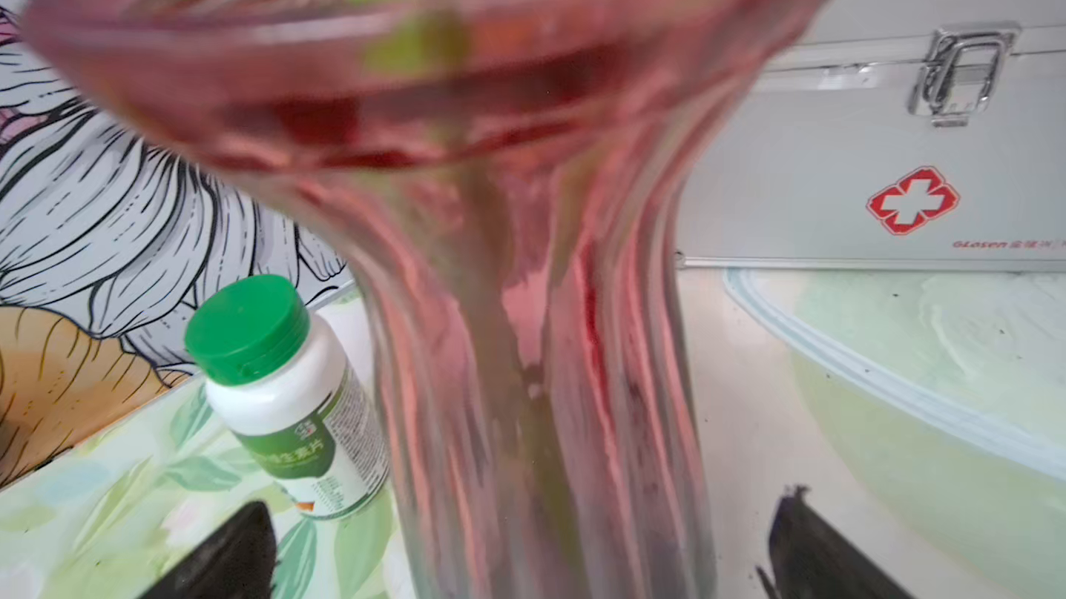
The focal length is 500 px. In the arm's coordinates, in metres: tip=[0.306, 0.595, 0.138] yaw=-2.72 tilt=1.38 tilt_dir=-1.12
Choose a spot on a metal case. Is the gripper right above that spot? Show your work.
Metal case: pixel (978, 118)
Spot straight below the gripper: below the image
Offset right in the image ≈ 0.203 m
Offset up in the image ≈ 0.165 m
Image right, in the arm's axes = (cos(yaw), sin(yaw)) = (cos(-2.72), sin(-2.72)) = (-0.912, -0.409)
Image up, in the arm's axes = (-sin(yaw), cos(yaw)) = (0.409, -0.912)
Move = offset right * image right + offset up * image up = 0.203 * (-0.912, -0.409) + 0.165 * (0.409, -0.912) = (-0.118, -0.234) m
Target = tip + move = (0.306, 0.595) + (-0.118, -0.234) = (0.188, 0.361) m
Distance to move = sqrt((-0.118)^2 + (-0.234)^2) = 0.262 m
Lined up (within 0.02 m)? 0.262 >= 0.02, so no
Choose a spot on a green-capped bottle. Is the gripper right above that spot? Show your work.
Green-capped bottle: pixel (284, 386)
Spot straight below the gripper: below the image
Offset right in the image ≈ -0.093 m
Offset up in the image ≈ 0.067 m
Image right, in the arm's axes = (cos(yaw), sin(yaw)) = (cos(-2.72), sin(-2.72)) = (-0.912, -0.409)
Image up, in the arm's axes = (-sin(yaw), cos(yaw)) = (0.409, -0.912)
Move = offset right * image right + offset up * image up = -0.093 * (-0.912, -0.409) + 0.067 * (0.409, -0.912) = (0.112, -0.023) m
Target = tip + move = (0.306, 0.595) + (0.112, -0.023) = (0.418, 0.572) m
Distance to move = sqrt(0.112^2 + (-0.023)^2) = 0.114 m
Lined up (within 0.02 m)? 0.114 >= 0.02, so no
